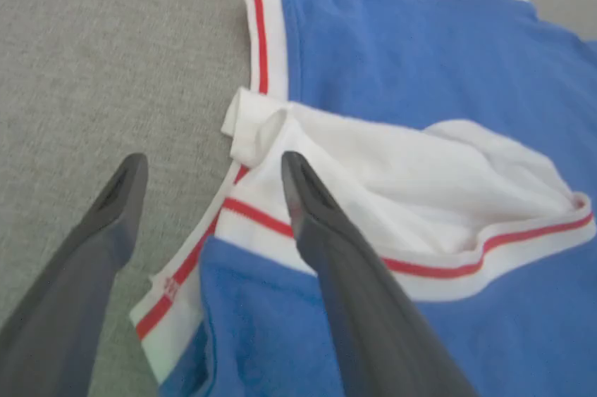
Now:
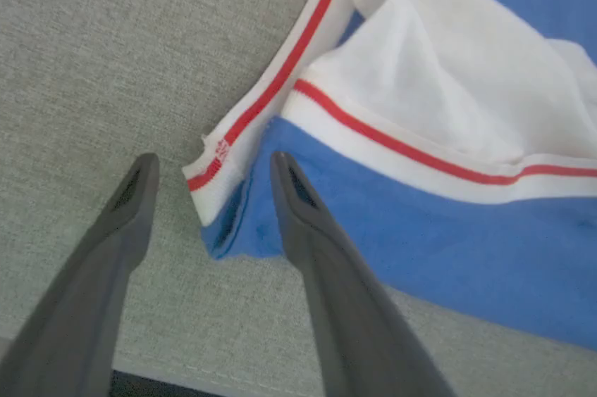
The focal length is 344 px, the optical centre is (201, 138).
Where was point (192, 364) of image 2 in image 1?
out of view
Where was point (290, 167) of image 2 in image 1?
on the gripper
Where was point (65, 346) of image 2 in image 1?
on the gripper
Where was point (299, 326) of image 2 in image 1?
out of view
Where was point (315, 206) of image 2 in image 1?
on the gripper
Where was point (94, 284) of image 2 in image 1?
on the gripper
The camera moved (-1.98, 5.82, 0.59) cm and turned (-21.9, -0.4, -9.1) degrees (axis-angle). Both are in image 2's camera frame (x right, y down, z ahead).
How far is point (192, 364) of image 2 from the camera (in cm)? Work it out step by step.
Same point in image 1: out of view, so can't triangulate
Depth ≈ 13.7 cm
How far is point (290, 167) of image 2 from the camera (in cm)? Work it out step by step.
Same point in image 1: it moves with the camera, so can't triangulate
Depth ≈ 10.0 cm
